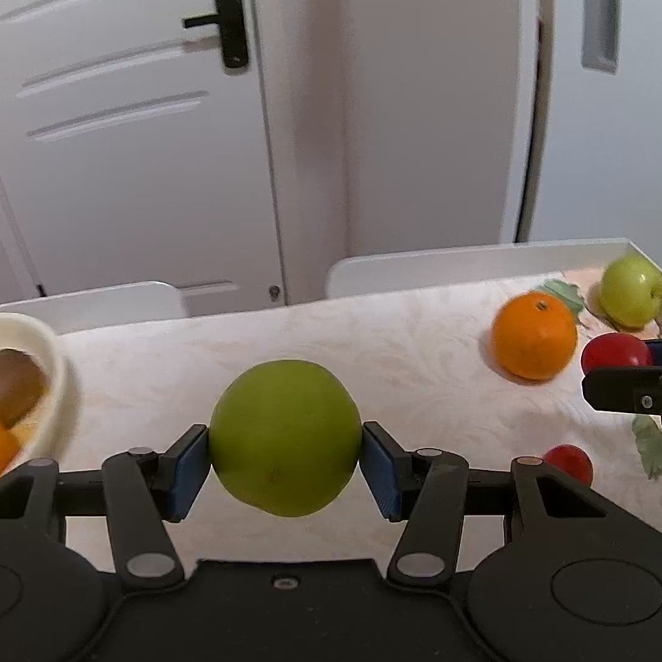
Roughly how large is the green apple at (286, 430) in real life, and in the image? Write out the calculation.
Actual span: about 4.7 cm
Edges: (257, 507), (313, 363)
Apparent span = sqrt((313 - 257)^2 + (507 - 363)^2) = 155 px
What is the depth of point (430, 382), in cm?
26.8
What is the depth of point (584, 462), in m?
0.183
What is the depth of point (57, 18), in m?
0.809
